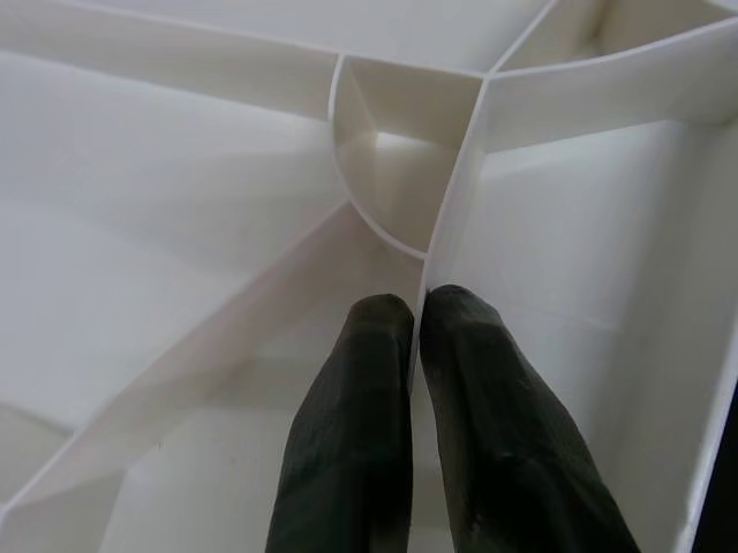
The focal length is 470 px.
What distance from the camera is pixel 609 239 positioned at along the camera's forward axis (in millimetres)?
111

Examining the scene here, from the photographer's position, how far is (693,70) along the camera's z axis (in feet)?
0.32

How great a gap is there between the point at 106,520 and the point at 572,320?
0.12 m

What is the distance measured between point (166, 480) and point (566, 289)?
110 mm

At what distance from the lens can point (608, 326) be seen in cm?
11.0

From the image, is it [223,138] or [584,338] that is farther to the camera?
[223,138]

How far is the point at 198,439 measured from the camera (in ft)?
0.39

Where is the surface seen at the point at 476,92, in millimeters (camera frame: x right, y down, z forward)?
(23, -40, 103)

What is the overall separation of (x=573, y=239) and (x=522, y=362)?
5.6cm

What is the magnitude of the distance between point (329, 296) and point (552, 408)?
0.07 meters

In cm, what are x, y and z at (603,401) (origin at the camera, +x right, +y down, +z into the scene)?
(5.0, 2.8, 10.3)

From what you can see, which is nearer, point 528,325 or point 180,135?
point 528,325

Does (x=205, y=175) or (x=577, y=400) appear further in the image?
(x=205, y=175)

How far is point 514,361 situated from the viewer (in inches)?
2.67

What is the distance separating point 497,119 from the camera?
108 millimetres

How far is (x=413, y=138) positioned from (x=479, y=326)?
65 millimetres

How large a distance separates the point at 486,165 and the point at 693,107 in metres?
0.05

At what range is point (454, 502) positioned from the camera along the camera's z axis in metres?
0.07

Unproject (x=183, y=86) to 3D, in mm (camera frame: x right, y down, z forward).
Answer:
(-59, -58, 145)

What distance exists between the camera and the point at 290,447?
6.5 centimetres

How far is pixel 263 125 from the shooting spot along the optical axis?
0.446 ft
